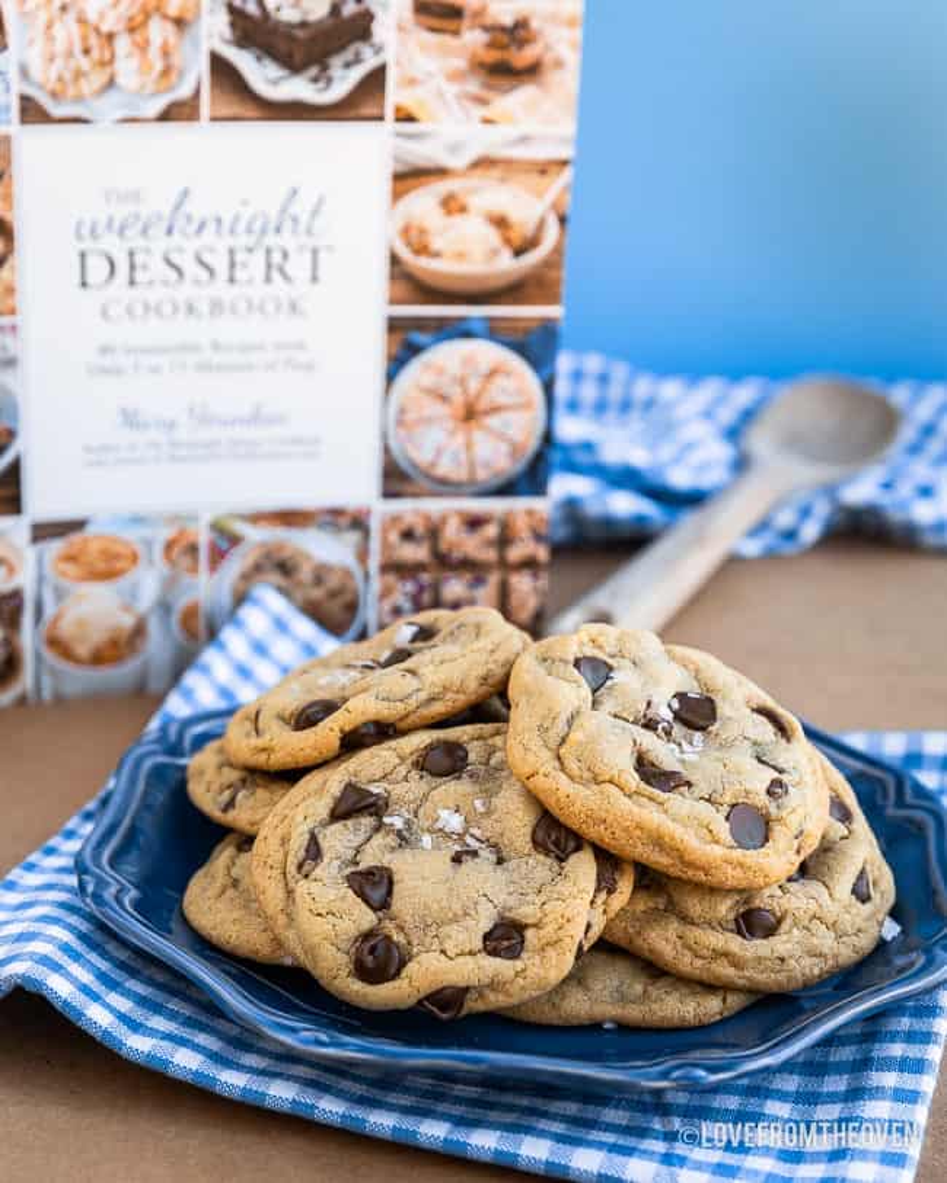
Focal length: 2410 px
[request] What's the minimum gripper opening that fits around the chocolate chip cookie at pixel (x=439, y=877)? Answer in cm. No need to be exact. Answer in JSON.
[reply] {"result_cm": 8}
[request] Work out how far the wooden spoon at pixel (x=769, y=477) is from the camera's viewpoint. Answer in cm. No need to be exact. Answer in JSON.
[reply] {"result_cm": 88}
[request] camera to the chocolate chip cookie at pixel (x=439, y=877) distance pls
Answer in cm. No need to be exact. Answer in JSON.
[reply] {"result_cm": 56}
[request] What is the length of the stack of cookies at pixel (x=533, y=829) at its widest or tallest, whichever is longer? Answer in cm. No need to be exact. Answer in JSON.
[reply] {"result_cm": 17}
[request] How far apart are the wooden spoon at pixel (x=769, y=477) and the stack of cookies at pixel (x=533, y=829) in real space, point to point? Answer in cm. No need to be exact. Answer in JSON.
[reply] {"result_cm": 34}
